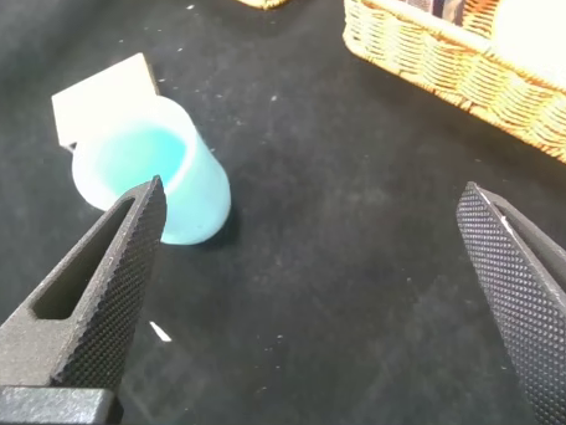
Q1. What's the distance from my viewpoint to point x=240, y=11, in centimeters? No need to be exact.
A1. 39cm

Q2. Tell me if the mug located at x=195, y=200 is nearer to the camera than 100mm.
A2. no

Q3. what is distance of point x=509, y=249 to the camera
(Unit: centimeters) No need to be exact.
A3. 10cm

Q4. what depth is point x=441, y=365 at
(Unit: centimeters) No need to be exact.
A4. 25cm

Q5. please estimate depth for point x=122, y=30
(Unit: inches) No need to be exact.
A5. 16in

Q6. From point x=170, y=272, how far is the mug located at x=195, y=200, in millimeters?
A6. 81mm

